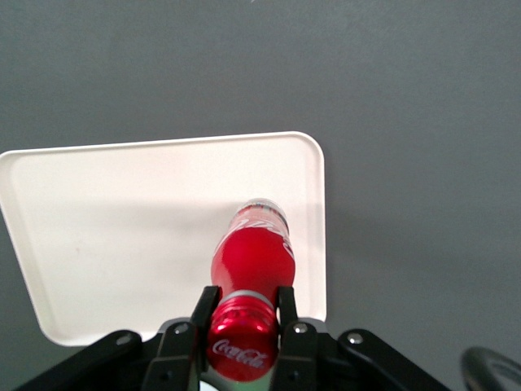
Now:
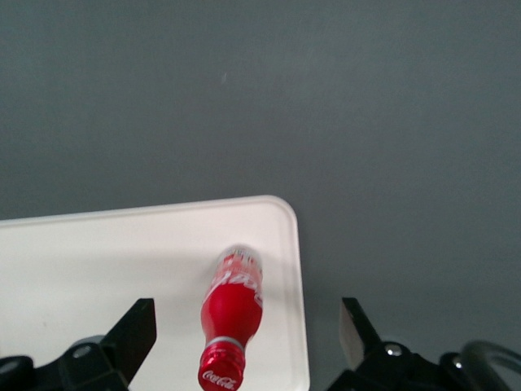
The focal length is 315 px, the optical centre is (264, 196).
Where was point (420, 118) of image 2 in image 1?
[466, 49]
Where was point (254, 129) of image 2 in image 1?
[284, 58]
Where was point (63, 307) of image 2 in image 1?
[93, 235]
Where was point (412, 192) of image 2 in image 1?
[447, 132]
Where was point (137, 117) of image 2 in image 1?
[160, 42]
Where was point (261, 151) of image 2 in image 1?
[290, 83]
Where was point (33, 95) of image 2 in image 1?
[50, 14]
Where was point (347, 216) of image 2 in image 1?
[375, 154]
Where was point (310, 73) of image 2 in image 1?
out of view
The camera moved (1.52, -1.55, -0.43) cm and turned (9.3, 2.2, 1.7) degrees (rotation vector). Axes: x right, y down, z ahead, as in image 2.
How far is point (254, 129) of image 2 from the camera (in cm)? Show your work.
Same point in image 1: (284, 58)
Lens distortion: small
With the camera's turn undone = (284, 58) rotated by (-9.3, -2.2, -1.7) degrees = (268, 115)
Shift in x = 268 - 254 = 14 px
Pixels from centre = 268 - 264 = 4 px
Depth = (focal length * move right - pixels from centre * move ahead) / shift = (315 * 1.52 - 4 * (-0.43)) / 14 = (478.8 - (-1.72)) / 14 = 480.52 / 14 = 34.3 cm
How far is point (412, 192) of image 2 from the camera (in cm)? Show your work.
Same point in image 1: (447, 132)
Lens distortion: small
With the camera's turn undone = (447, 132) rotated by (-9.3, -2.2, -1.7) degrees = (427, 180)
Shift in x = 427 - 412 = 15 px
Pixels from centre = 427 - 264 = 163 px
Depth = (focal length * move right - pixels from centre * move ahead) / shift = (315 * 1.52 - 163 * (-0.43)) / 15 = (478.8 - (-70.09)) / 15 = 548.89 / 15 = 36.6 cm
